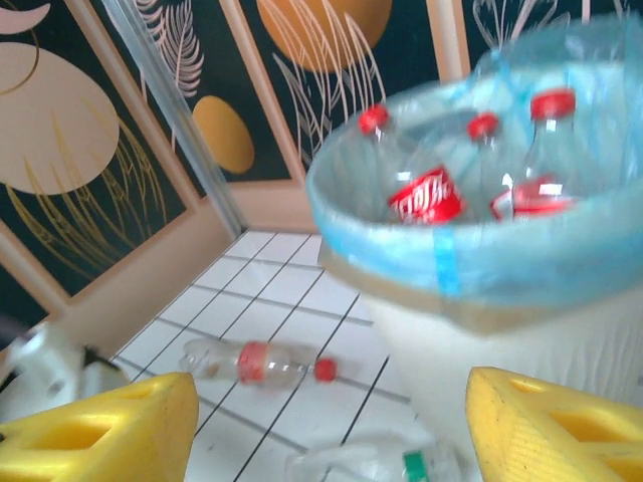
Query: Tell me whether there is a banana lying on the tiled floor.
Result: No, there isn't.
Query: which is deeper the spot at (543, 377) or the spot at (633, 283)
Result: the spot at (543, 377)
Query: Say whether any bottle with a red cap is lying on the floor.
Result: Yes, a clear bottle with a red cap is lying on the tiles.
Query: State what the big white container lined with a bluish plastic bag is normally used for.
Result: It is normally used for collecting trash or recyclables.
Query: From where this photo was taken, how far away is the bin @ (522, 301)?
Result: roughly 8.2 inches
